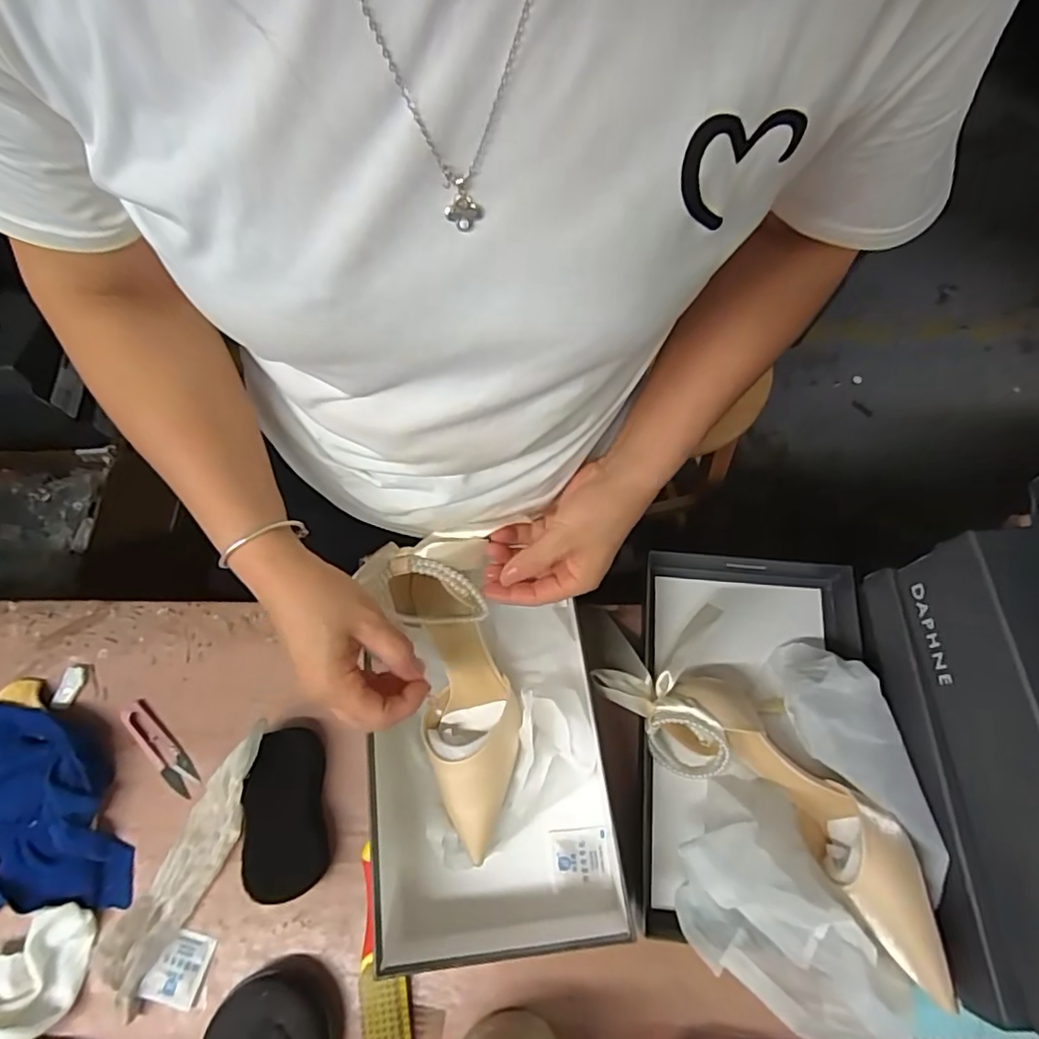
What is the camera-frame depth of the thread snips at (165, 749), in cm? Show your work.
Edge pixels: (127, 709), (192, 797)
True size across the line of sight ≈ 9.8 cm
Apparent size = √((192 − 127)² + (797 − 709)²) = 109 px
Focal length ≈ 590 px
Depth = focal length × true size ÷ apparent size = 590 × 9.8 ÷ 109 = 53.0 cm
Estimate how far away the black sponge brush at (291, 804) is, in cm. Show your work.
Edge pixels: (285, 726), (285, 903)
True size across the line of sight ≈ 14.7 cm
Apparent size = 903 − 726 = 177 px
Depth = focal length × true size ÷ apparent size = 590 × 14.7 ÷ 177 = 49.0 cm
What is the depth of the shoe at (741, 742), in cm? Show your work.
Edge pixels: (668, 659), (956, 1009)
True size across the line of sight ≈ 35.9 cm
Apparent size = √((956 − 668)² + (1009 − 659)²) = 453 px
Depth = focal length × true size ÷ apparent size = 590 × 35.9 ÷ 453 = 46.8 cm
